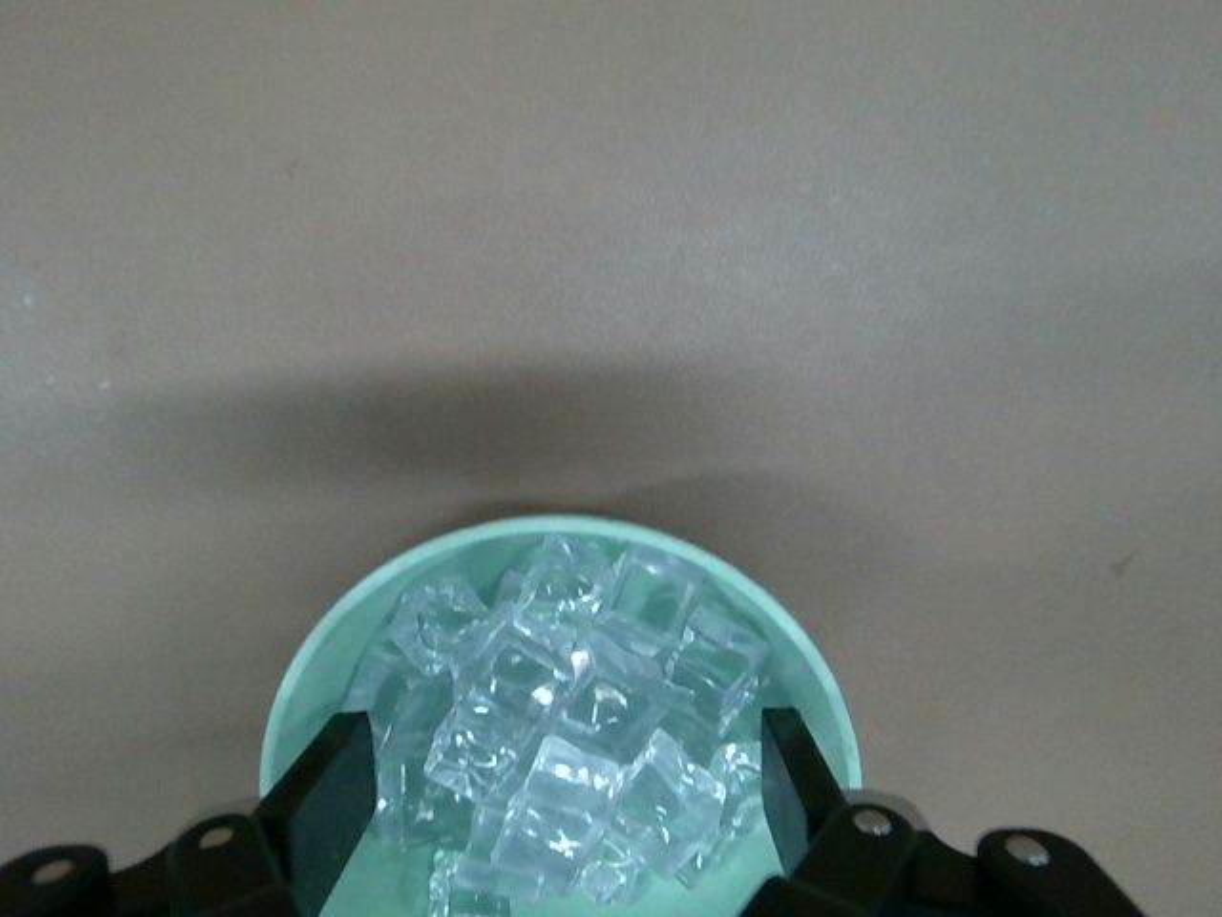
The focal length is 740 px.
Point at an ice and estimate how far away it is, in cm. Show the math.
Location: (669, 801)
Edge pixels: (626, 771), (704, 841)
Span in the image = sqrt((704 - 626)^2 + (841 - 771)^2) = 105 px
Actual span ≈ 2.8 cm
Depth = focal length * actual span / span in the image = 740 * 2.8 / 105 = 19.7 cm
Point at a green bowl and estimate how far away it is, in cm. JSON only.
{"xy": [384, 879], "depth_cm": 18.7}
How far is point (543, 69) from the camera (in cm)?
19.1
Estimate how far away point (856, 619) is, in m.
0.214
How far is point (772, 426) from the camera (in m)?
0.205
